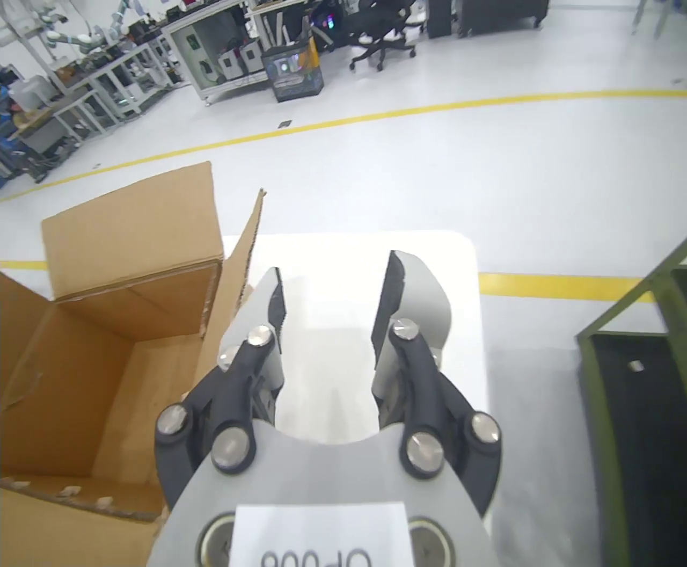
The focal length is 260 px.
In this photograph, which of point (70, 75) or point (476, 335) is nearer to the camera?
point (476, 335)

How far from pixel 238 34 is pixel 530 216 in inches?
148.32

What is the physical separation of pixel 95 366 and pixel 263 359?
490mm

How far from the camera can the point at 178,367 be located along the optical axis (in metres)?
0.41

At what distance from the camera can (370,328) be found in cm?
37.2

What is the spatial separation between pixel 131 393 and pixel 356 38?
133.42 inches

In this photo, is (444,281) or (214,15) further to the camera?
(214,15)

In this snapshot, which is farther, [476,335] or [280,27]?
[280,27]

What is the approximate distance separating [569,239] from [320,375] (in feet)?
4.16

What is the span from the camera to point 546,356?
2.644ft

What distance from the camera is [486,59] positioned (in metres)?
2.19

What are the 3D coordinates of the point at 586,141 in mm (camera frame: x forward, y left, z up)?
(1347, -1450, 760)

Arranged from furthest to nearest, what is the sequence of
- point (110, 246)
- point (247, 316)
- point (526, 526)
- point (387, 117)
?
point (387, 117) → point (526, 526) → point (110, 246) → point (247, 316)

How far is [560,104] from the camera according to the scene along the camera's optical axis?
1.58m

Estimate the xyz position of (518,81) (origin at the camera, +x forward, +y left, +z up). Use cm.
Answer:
(185.9, -143.1, 150.2)

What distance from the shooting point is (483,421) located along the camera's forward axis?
0.222 ft

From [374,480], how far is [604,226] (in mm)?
1546

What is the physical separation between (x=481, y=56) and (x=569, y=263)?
7.940ft

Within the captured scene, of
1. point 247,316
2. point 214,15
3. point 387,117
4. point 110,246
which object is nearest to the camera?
point 247,316

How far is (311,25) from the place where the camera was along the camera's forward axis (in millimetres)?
2787

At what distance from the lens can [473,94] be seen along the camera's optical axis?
188.3cm

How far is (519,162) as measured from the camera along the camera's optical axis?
137.7cm

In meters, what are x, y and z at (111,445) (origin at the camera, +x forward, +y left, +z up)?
(0.367, 0.348, -0.268)
